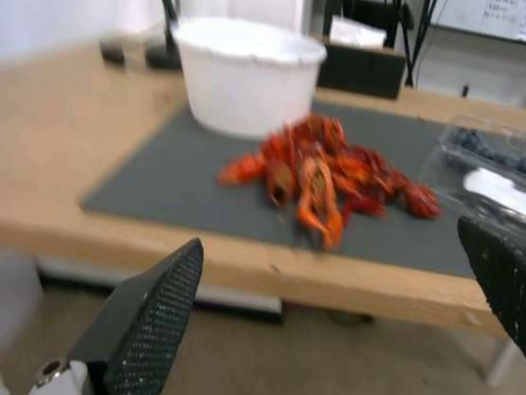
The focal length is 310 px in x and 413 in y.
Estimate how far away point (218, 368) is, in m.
1.06
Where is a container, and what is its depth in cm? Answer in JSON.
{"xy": [251, 72], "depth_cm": 38.5}
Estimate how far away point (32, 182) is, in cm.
30.6
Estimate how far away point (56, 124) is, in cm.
40.2
